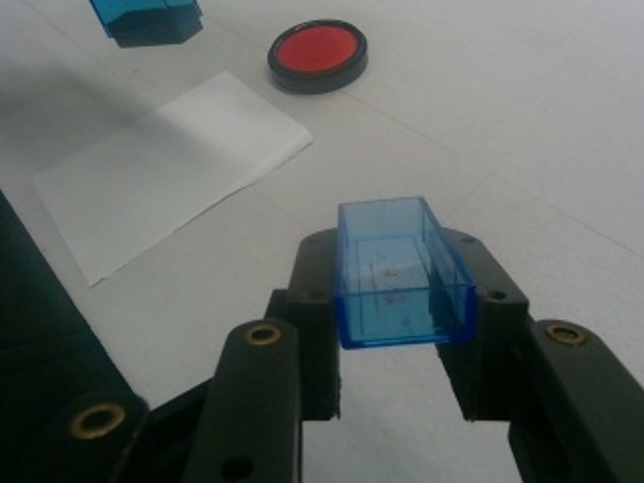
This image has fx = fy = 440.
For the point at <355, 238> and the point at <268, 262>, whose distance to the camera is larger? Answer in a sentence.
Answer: Of the point at <355, 238> and the point at <268, 262>, the camera is farther from the point at <268, 262>.
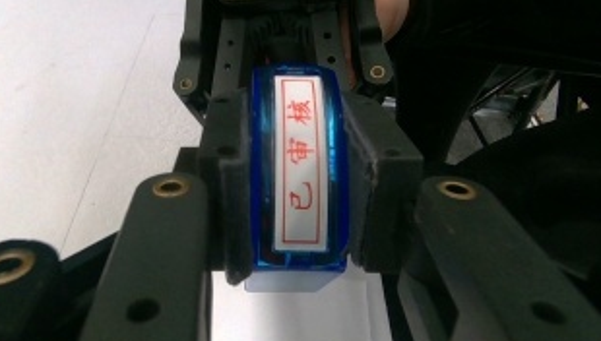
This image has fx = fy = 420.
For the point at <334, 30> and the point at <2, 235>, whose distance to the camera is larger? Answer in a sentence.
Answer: Of the point at <334, 30> and the point at <2, 235>, the camera is farther from the point at <2, 235>.
